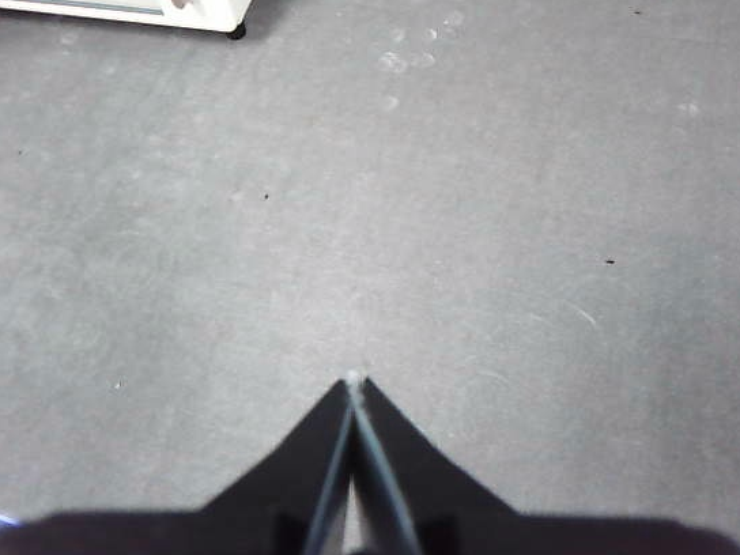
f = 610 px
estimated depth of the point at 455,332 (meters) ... 0.398
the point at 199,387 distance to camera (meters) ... 0.392
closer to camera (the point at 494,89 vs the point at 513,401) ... point at 513,401
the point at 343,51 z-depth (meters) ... 0.520
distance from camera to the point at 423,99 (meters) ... 0.489
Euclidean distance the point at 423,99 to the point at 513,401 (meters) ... 0.249
